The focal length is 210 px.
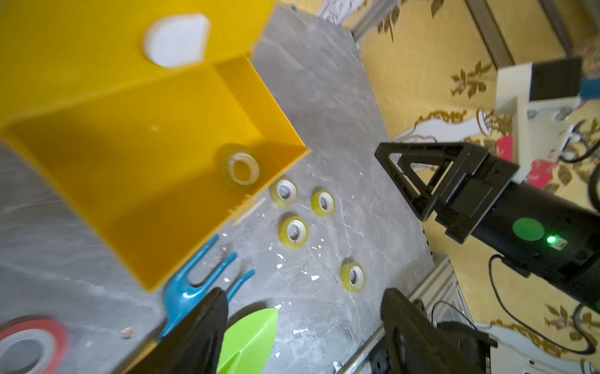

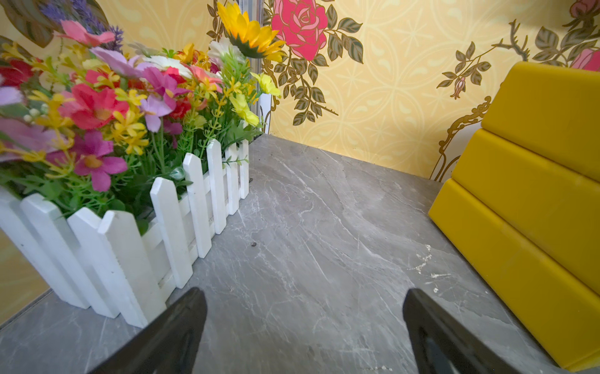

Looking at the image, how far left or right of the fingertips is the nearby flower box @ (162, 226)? Left 110 millimetres
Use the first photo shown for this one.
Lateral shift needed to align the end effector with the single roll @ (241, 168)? Left 70 millimetres
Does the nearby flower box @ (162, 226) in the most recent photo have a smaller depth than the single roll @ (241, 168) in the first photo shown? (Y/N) Y
